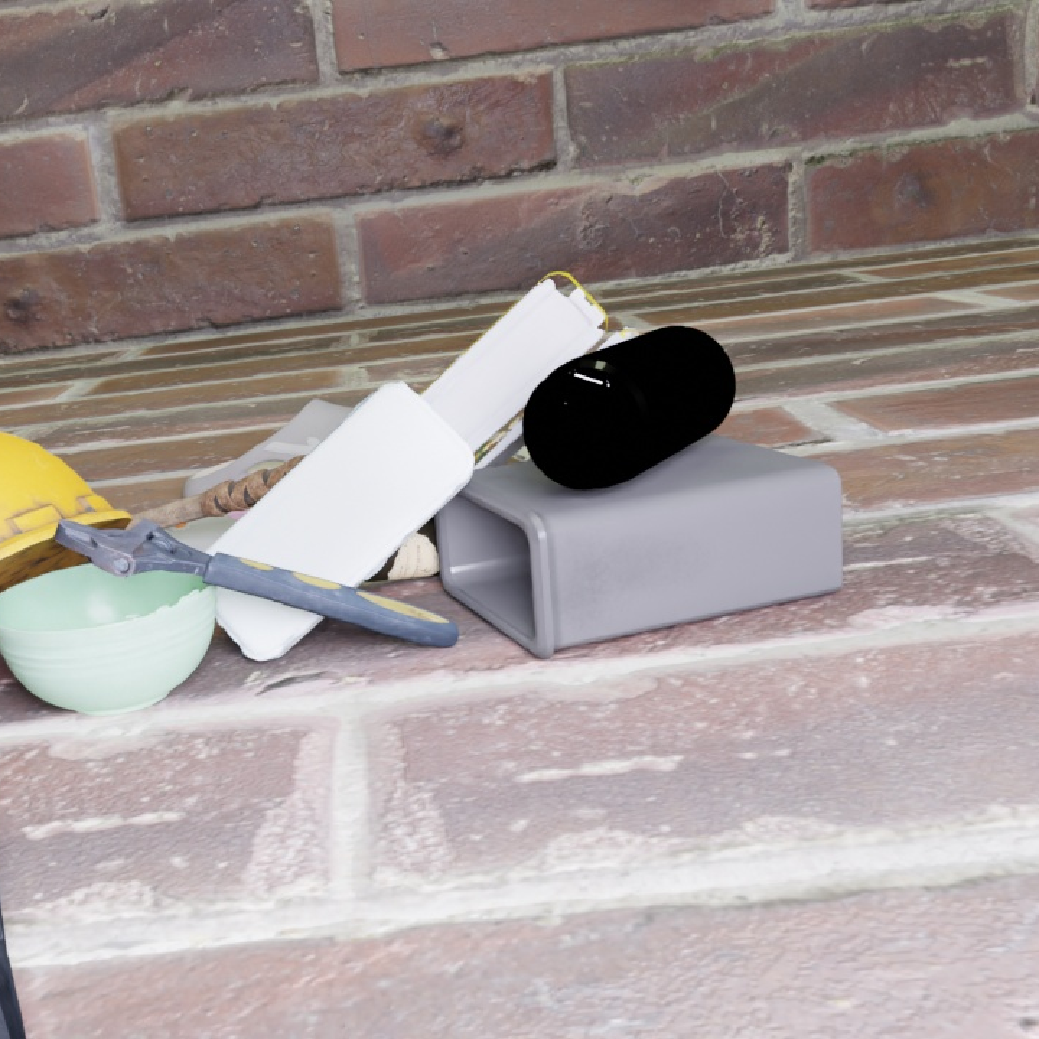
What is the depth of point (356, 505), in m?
0.90
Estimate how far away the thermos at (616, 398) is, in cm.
88.1
